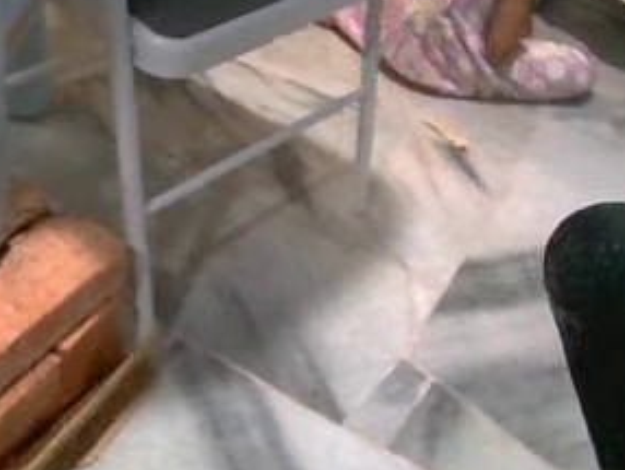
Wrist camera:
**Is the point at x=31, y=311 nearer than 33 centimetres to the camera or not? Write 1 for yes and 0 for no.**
0

